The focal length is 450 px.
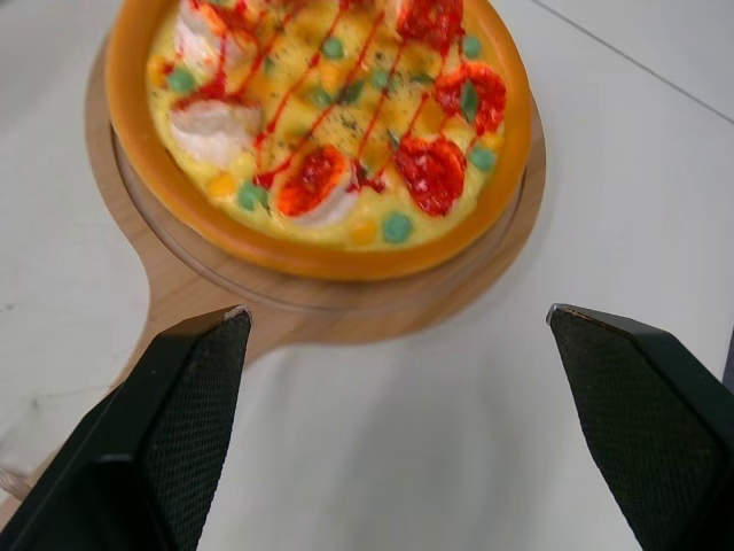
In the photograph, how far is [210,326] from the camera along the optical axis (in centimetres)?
8.2

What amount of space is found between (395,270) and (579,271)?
0.09 m

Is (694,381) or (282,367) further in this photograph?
(282,367)

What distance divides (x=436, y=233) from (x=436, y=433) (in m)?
0.07

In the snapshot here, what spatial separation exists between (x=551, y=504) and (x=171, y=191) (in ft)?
0.59

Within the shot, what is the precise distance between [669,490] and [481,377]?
0.11m

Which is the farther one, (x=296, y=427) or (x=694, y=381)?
(x=296, y=427)

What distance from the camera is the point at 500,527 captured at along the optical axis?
165mm

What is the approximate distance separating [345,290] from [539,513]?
11.2cm

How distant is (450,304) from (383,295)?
28mm

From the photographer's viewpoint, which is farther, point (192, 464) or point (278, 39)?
point (278, 39)

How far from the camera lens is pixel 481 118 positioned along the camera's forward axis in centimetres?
19.0

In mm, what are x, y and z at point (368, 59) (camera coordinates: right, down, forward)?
(0, -93, 190)

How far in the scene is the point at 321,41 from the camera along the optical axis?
18.7cm

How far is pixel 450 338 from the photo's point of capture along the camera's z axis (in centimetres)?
18.1

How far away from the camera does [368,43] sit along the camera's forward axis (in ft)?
0.63

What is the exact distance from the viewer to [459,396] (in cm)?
17.4

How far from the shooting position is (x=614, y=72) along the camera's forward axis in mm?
241

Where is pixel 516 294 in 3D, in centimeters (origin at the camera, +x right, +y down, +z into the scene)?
(6.3, 0.7, 19.3)

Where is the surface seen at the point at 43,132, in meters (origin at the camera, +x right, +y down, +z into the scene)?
(-0.128, -0.057, 0.176)

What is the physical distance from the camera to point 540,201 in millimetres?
207
